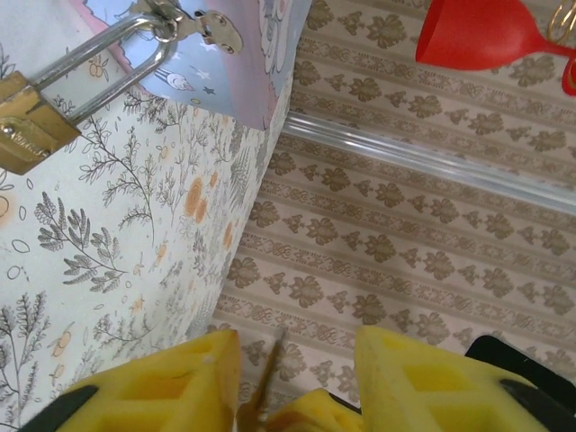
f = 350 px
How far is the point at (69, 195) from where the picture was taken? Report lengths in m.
~0.165 m

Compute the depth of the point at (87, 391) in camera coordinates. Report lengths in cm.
~6.3 cm

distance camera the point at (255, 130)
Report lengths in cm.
~53.5 cm

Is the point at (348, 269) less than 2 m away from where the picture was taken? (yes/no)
Yes

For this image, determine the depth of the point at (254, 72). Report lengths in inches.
~5.6 in

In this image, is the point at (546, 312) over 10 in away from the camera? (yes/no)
Yes

